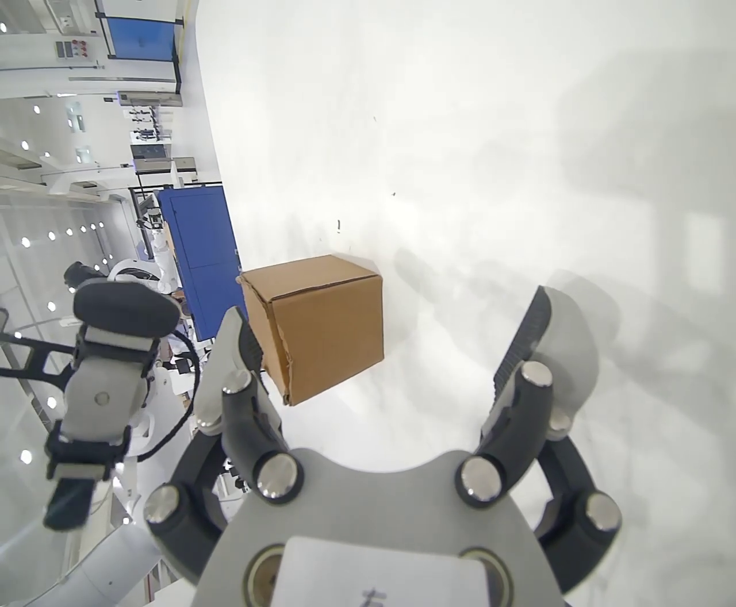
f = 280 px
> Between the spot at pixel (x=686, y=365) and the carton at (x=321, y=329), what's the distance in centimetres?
Just about 17.1 centimetres.
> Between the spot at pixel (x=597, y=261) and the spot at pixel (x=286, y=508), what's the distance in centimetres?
Just about 12.5 centimetres.
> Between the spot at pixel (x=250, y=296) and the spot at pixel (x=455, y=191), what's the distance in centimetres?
Just about 14.5 centimetres.
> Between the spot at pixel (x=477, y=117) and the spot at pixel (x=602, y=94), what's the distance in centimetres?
Just about 4.8 centimetres.
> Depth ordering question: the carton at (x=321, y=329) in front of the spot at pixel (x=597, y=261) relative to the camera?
no
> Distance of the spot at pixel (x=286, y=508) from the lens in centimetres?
Maybe 5.4 centimetres.
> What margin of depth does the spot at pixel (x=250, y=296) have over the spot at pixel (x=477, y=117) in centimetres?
6.5 centimetres more distance.
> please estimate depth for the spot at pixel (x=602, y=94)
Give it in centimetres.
8.7 centimetres or so.
